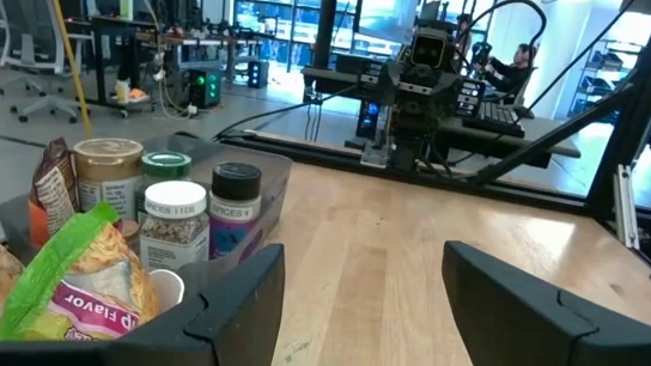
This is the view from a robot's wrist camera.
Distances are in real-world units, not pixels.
d(the spot at pixel 41,194, the spot at pixel 494,132): 38 inches
distance from the spot at pixel 537,219 to the spot at pixel 381,32: 28 inches
closer one (the spot at pixel 494,132, the spot at pixel 537,219): The spot at pixel 537,219
depth reading for the spot at pixel 381,32: 44 inches
depth at the spot at pixel 403,274: 17 inches
the spot at pixel 127,113-the spot at pixel 41,194 closer to camera: The spot at pixel 41,194
measured depth of the spot at pixel 444,317: 15 inches
